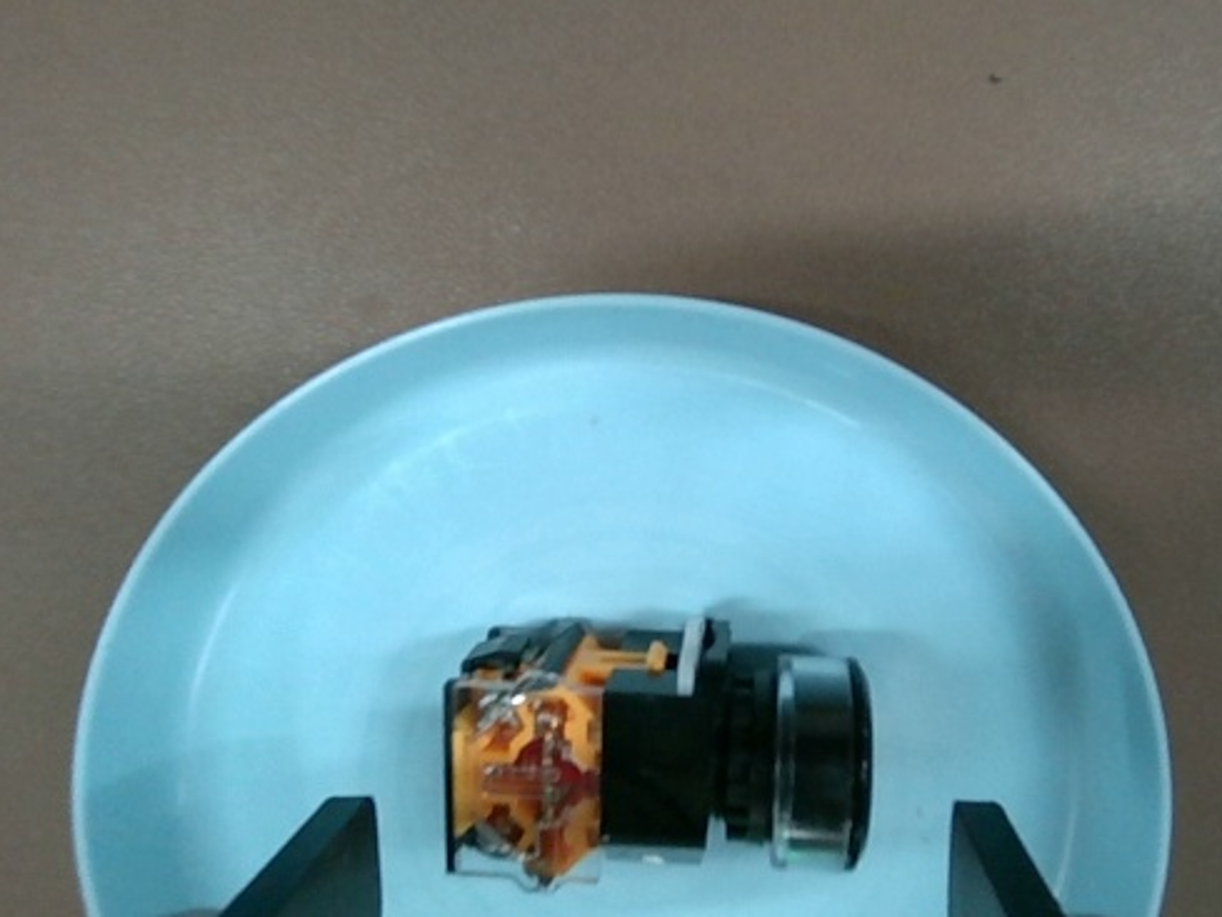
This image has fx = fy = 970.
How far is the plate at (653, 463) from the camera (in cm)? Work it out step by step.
Real size ≈ 17.5 cm
Edge pixels: (88, 685), (1153, 685)
Apparent size = 1153 - 88 = 1065 px
Depth = focal length · real size / apparent size = 970 · 17.5 / 1065 = 15.9 cm
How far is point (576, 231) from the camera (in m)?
0.17
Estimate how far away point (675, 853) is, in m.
0.15
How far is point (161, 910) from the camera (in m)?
0.17
